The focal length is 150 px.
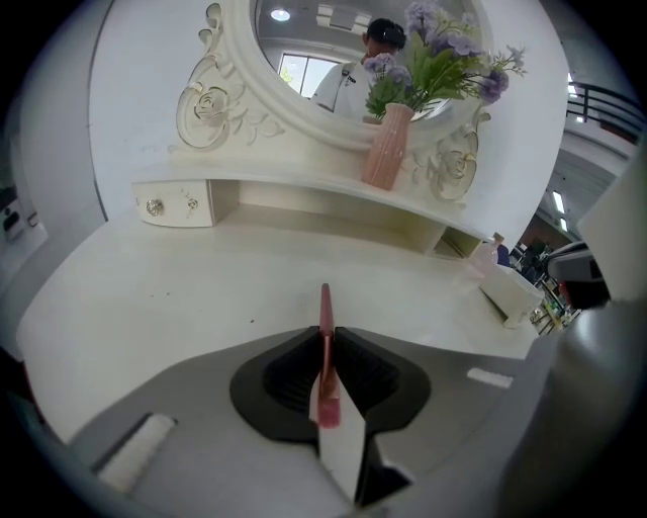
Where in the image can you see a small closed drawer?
[171, 205]

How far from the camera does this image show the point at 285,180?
169 mm

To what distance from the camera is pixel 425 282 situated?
20.8 cm

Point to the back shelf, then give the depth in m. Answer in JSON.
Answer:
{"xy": [302, 191], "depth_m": 0.287}

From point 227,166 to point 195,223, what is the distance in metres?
0.097

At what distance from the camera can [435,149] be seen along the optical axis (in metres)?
0.238

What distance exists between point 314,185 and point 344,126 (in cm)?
13.9

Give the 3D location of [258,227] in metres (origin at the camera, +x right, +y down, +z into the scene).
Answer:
(-0.109, -0.045, 0.228)

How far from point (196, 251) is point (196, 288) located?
0.205 feet

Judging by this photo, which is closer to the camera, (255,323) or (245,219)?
(255,323)

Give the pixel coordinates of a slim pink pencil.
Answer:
(326, 308)

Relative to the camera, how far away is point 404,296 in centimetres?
17.7

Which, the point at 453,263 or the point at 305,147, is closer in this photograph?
the point at 305,147

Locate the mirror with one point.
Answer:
(334, 62)

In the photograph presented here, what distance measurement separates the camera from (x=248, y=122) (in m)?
0.198

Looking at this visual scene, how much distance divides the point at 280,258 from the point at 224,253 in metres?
0.070

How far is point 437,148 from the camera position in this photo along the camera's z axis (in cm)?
23.7

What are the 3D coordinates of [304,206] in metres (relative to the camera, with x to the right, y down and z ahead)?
(-0.046, -0.101, 0.306)

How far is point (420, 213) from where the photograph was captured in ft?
0.666

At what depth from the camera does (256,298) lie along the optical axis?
13.3 centimetres

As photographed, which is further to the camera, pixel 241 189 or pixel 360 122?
pixel 241 189
